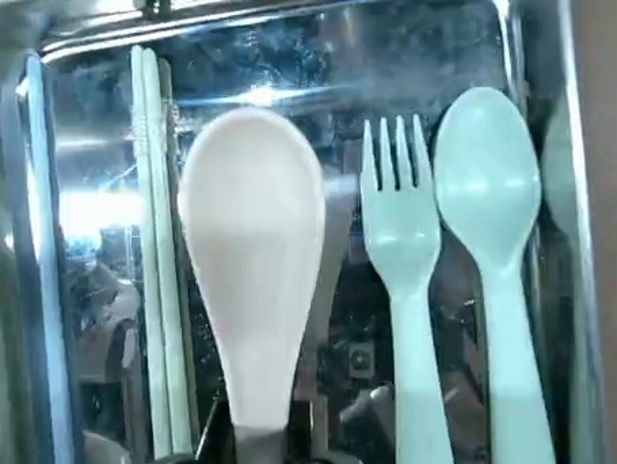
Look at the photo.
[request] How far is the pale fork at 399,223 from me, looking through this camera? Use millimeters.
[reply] around 174 mm
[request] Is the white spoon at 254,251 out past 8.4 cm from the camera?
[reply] yes
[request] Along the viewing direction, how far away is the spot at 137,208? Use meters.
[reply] around 0.194 m
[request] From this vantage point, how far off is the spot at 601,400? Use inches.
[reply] around 6.1 in
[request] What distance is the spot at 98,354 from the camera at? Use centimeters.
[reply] around 19.7 cm
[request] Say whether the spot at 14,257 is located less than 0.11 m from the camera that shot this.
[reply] no
